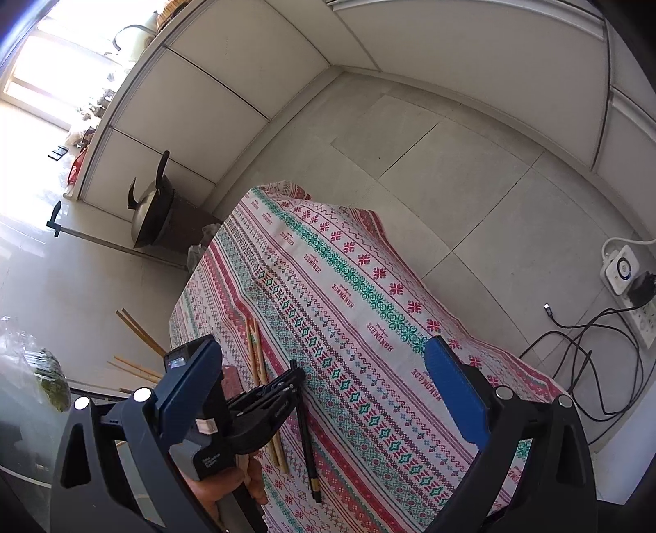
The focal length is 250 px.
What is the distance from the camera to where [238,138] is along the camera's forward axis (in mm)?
998

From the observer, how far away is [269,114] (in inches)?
38.46

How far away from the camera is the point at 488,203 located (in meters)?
0.45

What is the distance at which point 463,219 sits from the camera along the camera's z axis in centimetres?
48.0

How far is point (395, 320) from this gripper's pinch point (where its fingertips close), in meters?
0.14

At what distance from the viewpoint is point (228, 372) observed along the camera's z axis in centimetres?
36.1

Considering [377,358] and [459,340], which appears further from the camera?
[377,358]

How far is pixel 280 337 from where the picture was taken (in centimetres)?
34.0

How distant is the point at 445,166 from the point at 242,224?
0.49 m

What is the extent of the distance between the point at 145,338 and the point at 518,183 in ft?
2.40

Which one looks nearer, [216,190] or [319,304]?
[319,304]

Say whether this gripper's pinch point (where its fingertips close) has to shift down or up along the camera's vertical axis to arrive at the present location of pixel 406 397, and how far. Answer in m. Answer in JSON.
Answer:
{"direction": "down", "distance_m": 0.087}

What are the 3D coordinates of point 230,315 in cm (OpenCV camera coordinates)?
(-16.2, 7.7, 41.3)

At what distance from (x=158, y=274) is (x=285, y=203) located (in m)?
0.86

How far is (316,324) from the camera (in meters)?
0.31

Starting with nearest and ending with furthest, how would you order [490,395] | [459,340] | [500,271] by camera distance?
[490,395] → [459,340] → [500,271]

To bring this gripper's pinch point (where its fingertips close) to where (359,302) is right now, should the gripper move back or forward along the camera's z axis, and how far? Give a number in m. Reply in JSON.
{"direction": "forward", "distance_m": 0.153}

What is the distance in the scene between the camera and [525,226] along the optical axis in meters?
0.39

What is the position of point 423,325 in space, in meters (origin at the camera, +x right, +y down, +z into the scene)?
(0.097, 0.053, 0.230)

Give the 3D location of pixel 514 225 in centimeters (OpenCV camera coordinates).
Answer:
(39.2, -9.4, 40.4)

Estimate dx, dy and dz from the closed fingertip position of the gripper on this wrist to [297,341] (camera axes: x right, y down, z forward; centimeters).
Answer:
(-3.5, 5.5, 19.0)

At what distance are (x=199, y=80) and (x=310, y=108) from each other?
0.53m

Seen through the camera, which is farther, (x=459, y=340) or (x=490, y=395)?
(x=459, y=340)

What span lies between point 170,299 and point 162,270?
0.544 feet

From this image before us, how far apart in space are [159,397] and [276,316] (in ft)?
0.96

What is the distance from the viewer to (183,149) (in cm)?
90.3

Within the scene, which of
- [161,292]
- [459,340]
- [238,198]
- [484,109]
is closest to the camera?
[459,340]
